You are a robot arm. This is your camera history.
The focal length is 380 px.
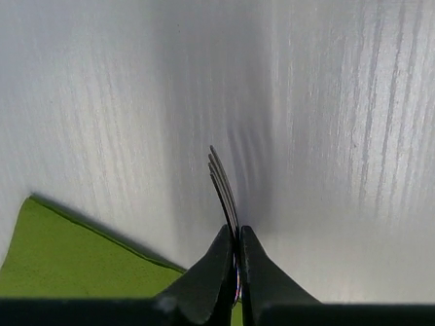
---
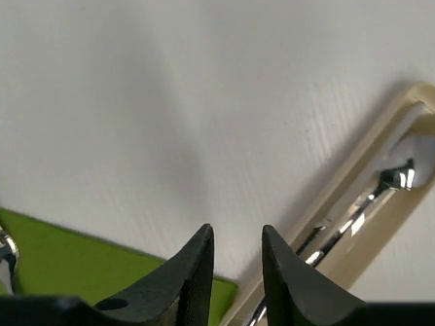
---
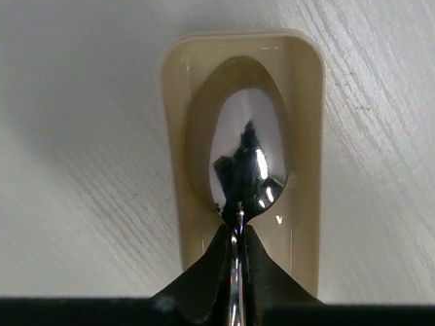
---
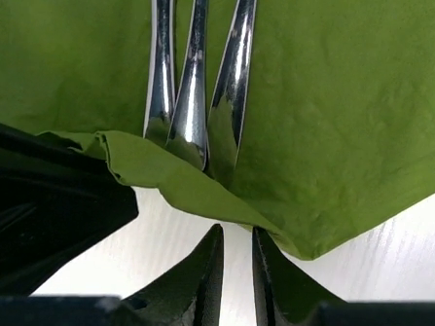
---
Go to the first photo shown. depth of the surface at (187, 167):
144 mm
